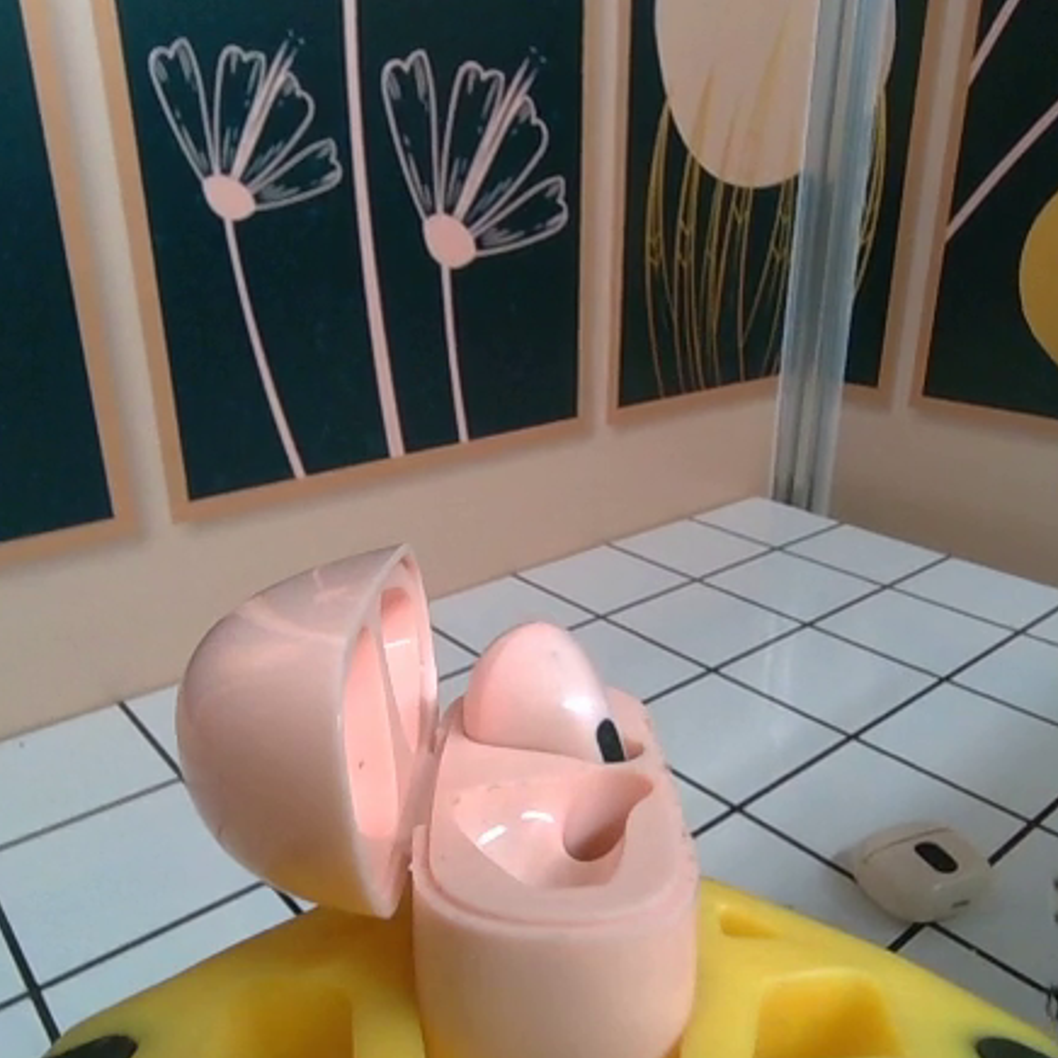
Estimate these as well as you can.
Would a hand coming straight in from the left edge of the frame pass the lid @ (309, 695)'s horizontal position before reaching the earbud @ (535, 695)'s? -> yes
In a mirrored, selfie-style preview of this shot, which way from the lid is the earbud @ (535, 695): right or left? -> left
